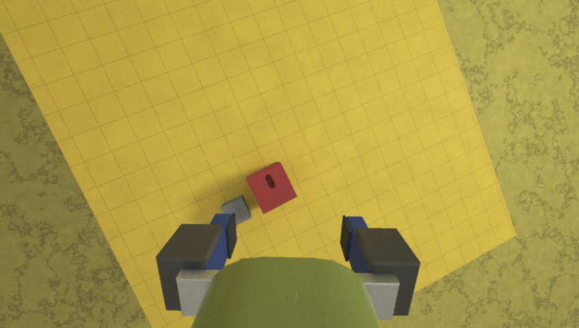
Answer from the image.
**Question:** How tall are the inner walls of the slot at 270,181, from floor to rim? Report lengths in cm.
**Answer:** about 1.1 cm

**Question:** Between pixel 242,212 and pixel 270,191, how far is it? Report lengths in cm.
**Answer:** about 6.9 cm

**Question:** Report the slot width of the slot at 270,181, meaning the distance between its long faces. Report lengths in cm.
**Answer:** about 1.1 cm

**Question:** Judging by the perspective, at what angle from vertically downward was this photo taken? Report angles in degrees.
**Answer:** about 9°

